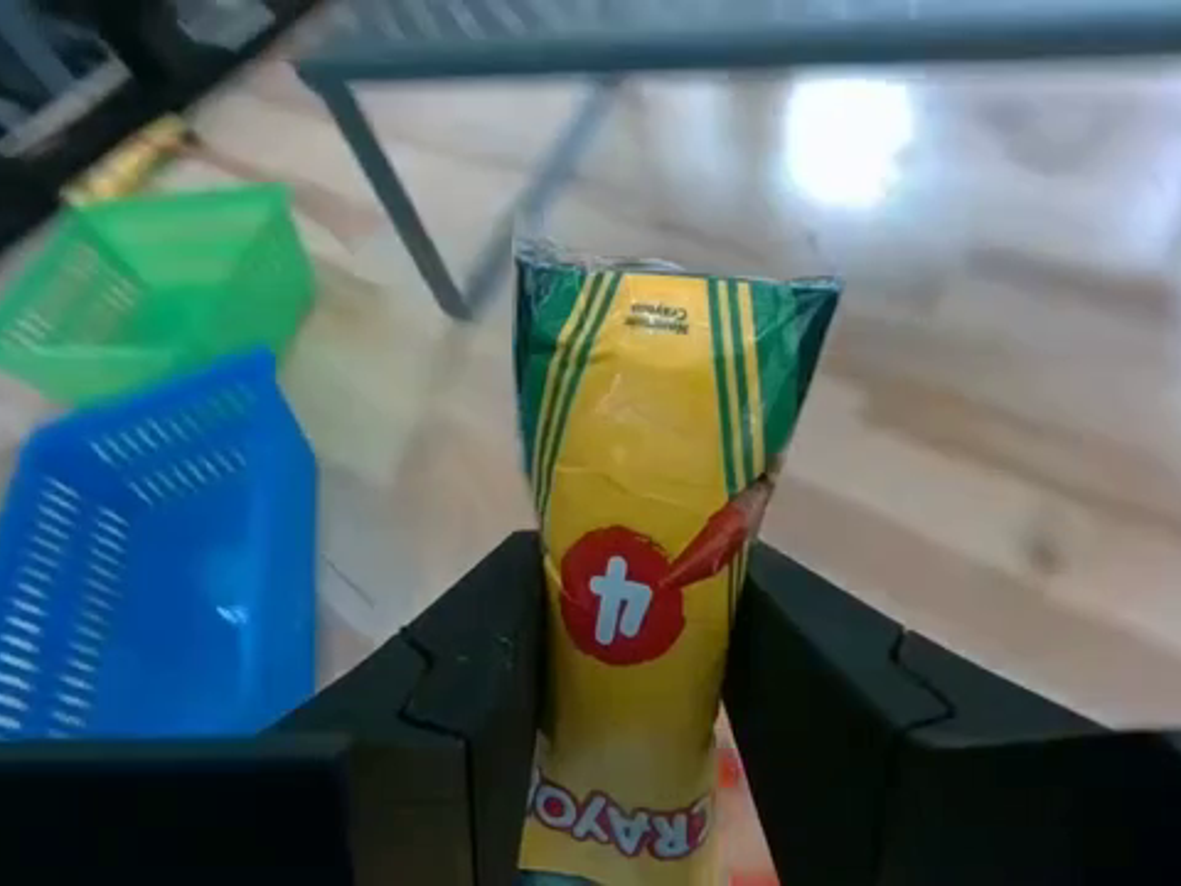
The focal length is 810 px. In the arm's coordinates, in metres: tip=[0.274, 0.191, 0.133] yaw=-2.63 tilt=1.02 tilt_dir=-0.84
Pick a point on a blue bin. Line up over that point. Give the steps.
Blue bin: at (153, 579)
Going straight down, the gripper lands at: (642, 574)
Offset right in the image ≈ -0.240 m
Offset up in the image ≈ 0.098 m
Image right, in the arm's axes = (cos(yaw), sin(yaw)) = (cos(-2.63), sin(-2.63)) = (-0.872, -0.490)
Image up, in the arm's axes = (-sin(yaw), cos(yaw)) = (0.490, -0.872)
Move = offset right * image right + offset up * image up = -0.240 * (-0.872, -0.490) + 0.098 * (0.490, -0.872) = (0.257, 0.032) m
New position = tip + move = (0.274, 0.191) + (0.257, 0.032) = (0.531, 0.223) m
Length of the move = sqrt(0.257^2 + 0.032^2) = 0.259 m
Lined up before moving (within 0.02 m)? 0.259 >= 0.02, so no
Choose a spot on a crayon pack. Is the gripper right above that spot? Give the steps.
Crayon pack: at (660, 515)
Going straight down, the gripper lands at: (642, 574)
Offset right in the image ≈ 0.009 m
Offset up in the image ≈ -0.007 m, ignoring height (the point only appears above the landing spot because of the viewpoint)
Image right, in the arm's axes = (cos(yaw), sin(yaw)) = (cos(-2.63), sin(-2.63)) = (-0.872, -0.490)
Image up, in the arm's axes = (-sin(yaw), cos(yaw)) = (0.490, -0.872)
Move = offset right * image right + offset up * image up = 0.009 * (-0.872, -0.490) + (-0.007) * (0.490, -0.872) = (-0.011, 0.002) m
New position = tip + move = (0.274, 0.191) + (-0.011, 0.002) = (0.263, 0.193) m
Length of the move = sqrt((-0.011)^2 + 0.002^2) = 0.011 m
Lined up (within 0.02 m)? 0.011 < 0.02, so yes
